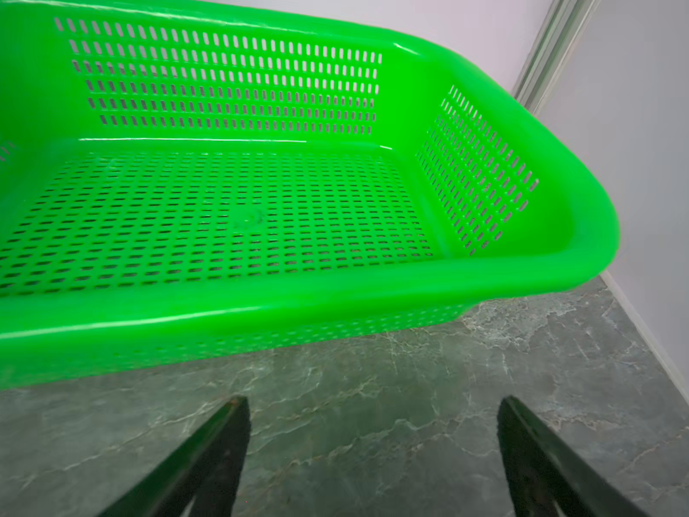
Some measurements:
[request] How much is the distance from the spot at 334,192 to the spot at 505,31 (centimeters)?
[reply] They're about 32.1 cm apart.
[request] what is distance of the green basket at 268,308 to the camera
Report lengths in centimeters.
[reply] The green basket at 268,308 sits about 8.6 cm away.
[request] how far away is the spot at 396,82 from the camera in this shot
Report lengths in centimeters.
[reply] 25.3 cm from the camera.
